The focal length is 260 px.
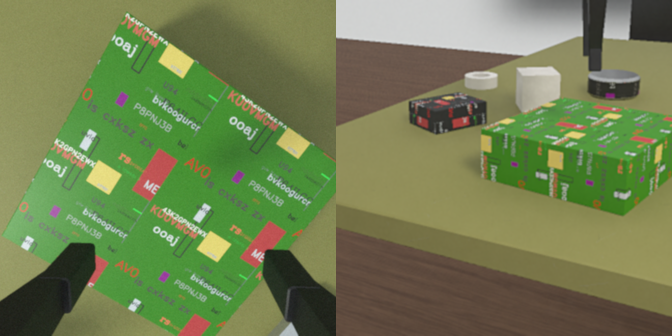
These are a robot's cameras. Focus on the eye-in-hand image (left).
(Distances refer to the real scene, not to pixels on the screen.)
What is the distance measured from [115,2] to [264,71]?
12.6 centimetres

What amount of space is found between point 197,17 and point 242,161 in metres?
0.118

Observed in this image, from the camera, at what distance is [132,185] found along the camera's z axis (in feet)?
0.552

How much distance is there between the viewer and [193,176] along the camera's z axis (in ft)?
0.541

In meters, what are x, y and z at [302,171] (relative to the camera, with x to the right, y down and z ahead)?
(0.085, 0.002, 0.160)

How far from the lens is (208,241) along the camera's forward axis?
0.174m

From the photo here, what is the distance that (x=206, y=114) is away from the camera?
0.156 m

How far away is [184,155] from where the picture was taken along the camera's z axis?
16.2cm

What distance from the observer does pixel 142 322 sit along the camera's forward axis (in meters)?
0.257

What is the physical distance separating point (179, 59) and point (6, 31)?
151 mm

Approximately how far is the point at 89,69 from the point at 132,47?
7.2 cm

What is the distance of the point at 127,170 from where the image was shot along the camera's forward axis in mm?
166

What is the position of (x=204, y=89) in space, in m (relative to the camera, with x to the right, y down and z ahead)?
(0.022, -0.047, 0.153)

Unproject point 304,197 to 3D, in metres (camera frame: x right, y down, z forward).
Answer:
(0.088, 0.019, 0.164)

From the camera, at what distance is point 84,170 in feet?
0.551

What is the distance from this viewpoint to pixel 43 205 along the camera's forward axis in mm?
175

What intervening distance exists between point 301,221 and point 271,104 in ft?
0.312
